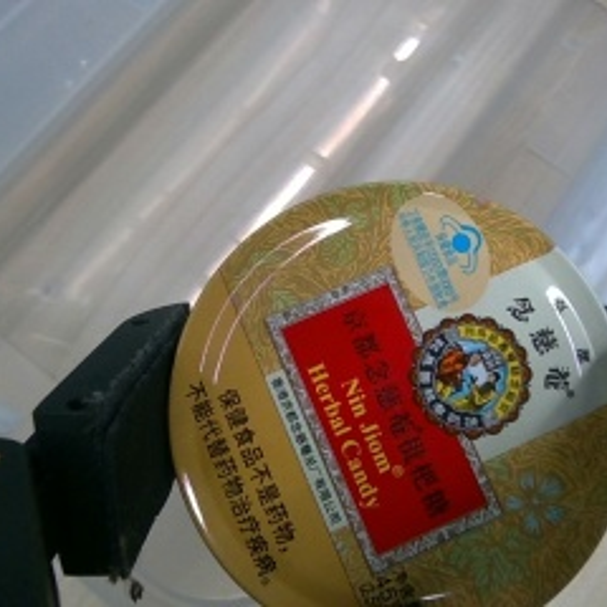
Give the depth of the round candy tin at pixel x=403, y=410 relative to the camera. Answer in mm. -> ~78 mm.
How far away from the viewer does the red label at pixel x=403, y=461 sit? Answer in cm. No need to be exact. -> ~8 cm.
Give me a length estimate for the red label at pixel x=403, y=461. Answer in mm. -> ~34 mm.
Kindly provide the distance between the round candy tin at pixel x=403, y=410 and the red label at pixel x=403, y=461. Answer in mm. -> ~7 mm.
